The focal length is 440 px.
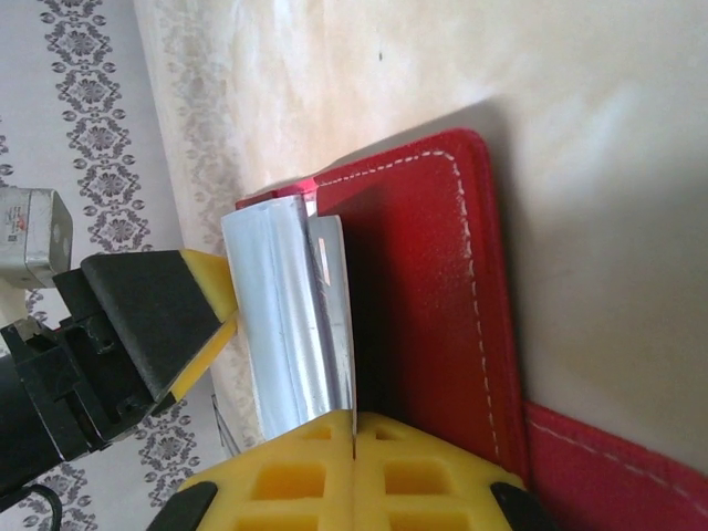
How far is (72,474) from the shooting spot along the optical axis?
0.530m

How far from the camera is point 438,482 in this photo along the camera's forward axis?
7.1 cm

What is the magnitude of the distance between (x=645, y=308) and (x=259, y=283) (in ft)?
0.418

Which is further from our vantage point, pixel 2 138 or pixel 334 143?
pixel 2 138

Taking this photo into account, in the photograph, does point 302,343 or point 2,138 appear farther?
point 2,138

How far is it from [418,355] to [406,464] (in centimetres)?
2.1

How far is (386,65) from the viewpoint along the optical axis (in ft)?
0.265

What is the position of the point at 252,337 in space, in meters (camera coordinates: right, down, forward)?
(-0.039, 0.026, 0.167)

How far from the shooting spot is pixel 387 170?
0.267 feet

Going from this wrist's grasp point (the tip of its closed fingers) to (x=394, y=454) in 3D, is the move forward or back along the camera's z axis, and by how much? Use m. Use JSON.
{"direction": "back", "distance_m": 0.022}

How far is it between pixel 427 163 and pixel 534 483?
2.10 inches

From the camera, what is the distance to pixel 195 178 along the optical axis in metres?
0.335

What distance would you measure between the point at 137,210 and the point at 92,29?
0.236 metres

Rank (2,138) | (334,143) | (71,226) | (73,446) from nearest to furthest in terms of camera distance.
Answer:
(334,143) < (73,446) < (71,226) < (2,138)

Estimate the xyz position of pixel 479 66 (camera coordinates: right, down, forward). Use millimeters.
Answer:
(18, -29, 61)

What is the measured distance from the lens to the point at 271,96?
141mm

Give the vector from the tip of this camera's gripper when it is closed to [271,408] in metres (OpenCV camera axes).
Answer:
(-0.031, 0.016, 0.069)

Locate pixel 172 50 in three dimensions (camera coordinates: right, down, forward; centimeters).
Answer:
(-13.2, -16.0, 31.3)

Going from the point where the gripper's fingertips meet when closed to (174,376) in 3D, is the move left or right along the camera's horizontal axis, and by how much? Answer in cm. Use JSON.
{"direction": "left", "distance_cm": 6.7}

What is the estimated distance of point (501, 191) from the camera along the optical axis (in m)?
0.062

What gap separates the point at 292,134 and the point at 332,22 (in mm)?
40

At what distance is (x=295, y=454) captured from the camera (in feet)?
0.236

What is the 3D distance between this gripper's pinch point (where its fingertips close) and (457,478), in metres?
0.032

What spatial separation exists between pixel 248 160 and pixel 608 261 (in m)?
0.158

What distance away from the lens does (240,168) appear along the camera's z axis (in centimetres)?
19.7

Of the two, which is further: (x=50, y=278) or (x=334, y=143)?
(x=50, y=278)

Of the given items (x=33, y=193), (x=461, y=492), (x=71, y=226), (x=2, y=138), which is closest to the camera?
(x=461, y=492)
